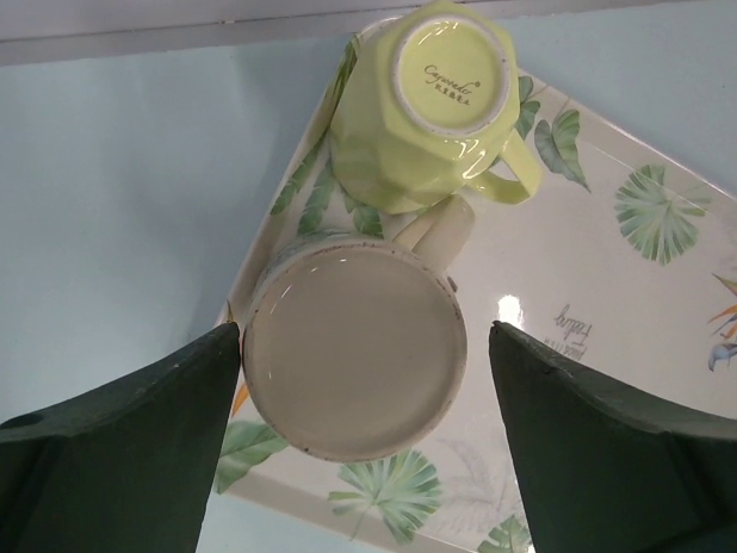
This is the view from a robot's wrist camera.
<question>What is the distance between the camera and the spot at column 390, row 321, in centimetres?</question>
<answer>15.1cm</answer>
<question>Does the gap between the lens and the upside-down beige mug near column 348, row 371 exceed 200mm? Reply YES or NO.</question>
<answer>NO</answer>
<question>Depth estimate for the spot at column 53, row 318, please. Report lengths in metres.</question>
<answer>0.263m</answer>
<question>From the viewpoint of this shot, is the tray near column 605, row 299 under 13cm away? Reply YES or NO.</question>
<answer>NO</answer>
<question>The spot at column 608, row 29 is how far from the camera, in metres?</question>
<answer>0.309m</answer>
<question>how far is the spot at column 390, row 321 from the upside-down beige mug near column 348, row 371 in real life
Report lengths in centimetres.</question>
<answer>2.1cm</answer>
